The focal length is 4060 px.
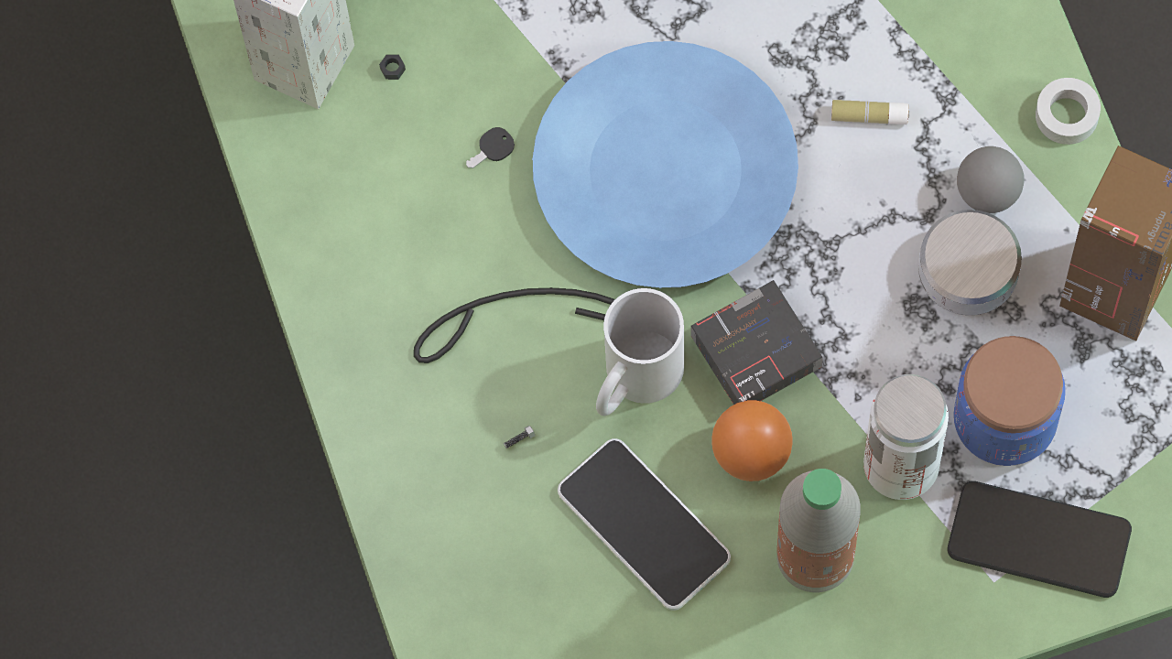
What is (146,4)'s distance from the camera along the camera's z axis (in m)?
4.260

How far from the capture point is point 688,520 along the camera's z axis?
335.4 centimetres

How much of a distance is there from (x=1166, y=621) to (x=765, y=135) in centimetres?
82.5

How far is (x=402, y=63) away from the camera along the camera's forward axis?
3.496 meters

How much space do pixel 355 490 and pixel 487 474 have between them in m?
0.110

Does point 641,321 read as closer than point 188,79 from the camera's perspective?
Yes

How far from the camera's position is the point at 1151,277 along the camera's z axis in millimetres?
3264

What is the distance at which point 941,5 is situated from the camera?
3.513m

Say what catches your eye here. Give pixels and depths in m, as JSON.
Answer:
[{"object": "box", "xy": [1123, 245], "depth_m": 3.233}, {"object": "bolt", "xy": [520, 437], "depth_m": 3.383}]

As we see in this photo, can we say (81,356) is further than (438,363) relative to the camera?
Yes

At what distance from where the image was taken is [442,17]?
3.521 m

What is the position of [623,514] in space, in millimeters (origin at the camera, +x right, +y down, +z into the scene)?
(31, 153, 3357)

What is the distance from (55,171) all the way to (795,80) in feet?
3.333

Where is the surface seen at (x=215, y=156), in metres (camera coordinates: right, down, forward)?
(-0.383, -0.179, 4.200)

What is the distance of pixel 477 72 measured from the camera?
11.492 feet

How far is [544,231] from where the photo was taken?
11.325ft

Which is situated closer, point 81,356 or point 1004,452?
point 1004,452

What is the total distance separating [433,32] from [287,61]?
0.156 m
